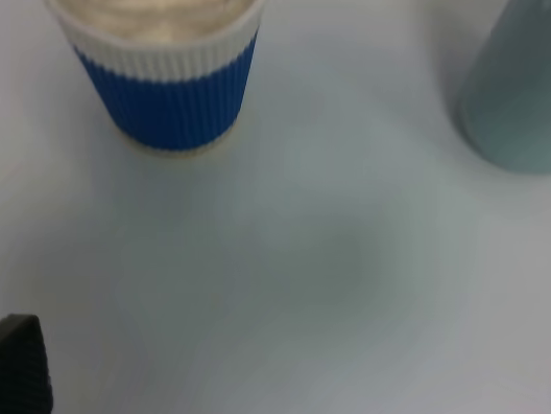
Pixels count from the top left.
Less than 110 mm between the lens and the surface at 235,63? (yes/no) No.
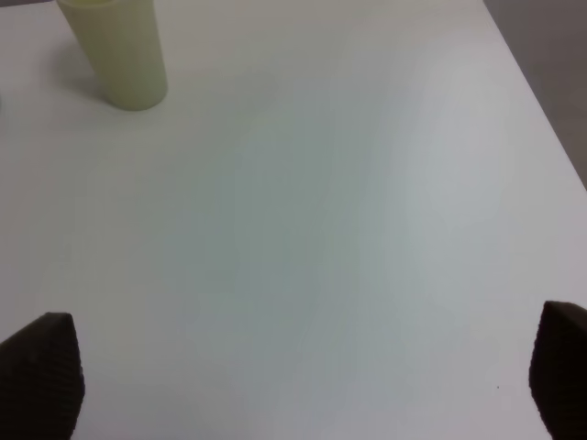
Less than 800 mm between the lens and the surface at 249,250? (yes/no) Yes.
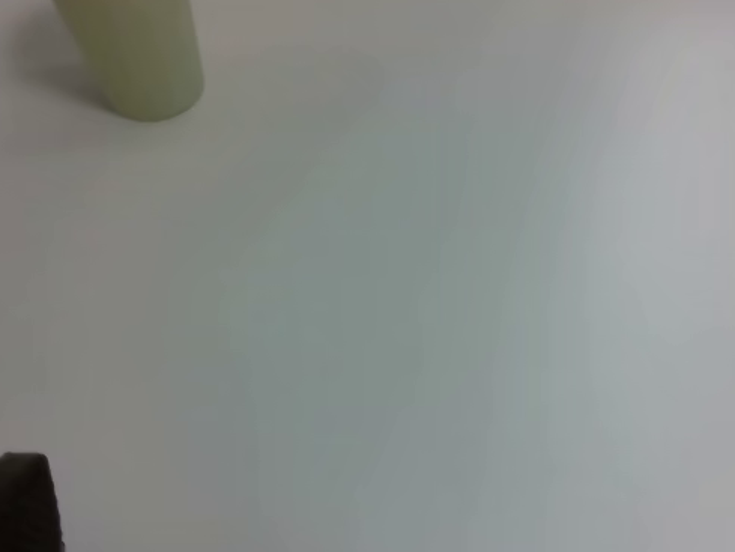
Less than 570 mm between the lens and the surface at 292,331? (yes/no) Yes.
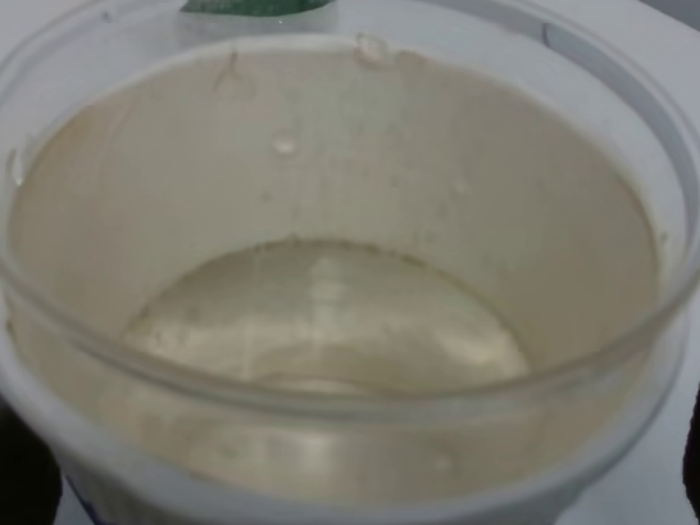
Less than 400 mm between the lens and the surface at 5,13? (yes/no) Yes.
